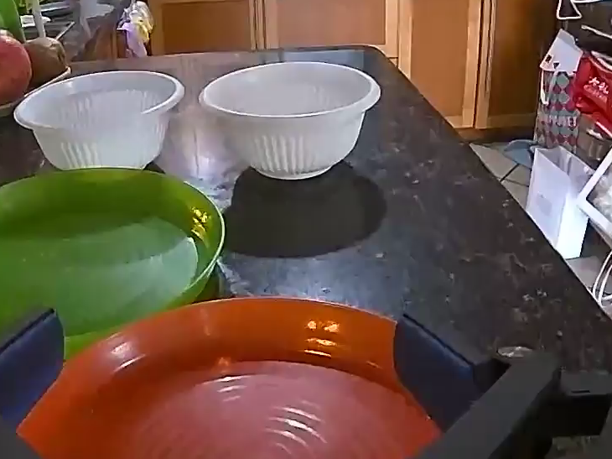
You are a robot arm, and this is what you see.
**Would the white bowl at (289, 119) be too wide to fit between fingers spread 20 cm apart?
A. Yes
B. No**
B. No

**The orange plate at (251, 392) is fixed in place; which horizontal direction should the green plate at (107, 248) be shifted to reach it?
A. right
B. left**
A. right

**The green plate at (107, 248) is fixed in place; which horizontal direction should the white bowl at (289, 119) be shifted to reach it?
A. right
B. left**
B. left

**Starting at the orange plate at (251, 392) in the picture, would you move down or up to reach the green plate at (107, 248)?
A. down
B. up**
B. up

**to bring the green plate at (107, 248) to the orange plate at (251, 392), closer to camera or farther from camera?
A. farther
B. closer**
B. closer

**From where the camera sits, is the white bowl at (289, 119) farther or closer than the orange plate at (251, 392)?
A. closer
B. farther**
B. farther

**In this photo, which way must the white bowl at (289, 119) travel vertically to reach the orange plate at (251, 392): up or down?
A. up
B. down**
B. down

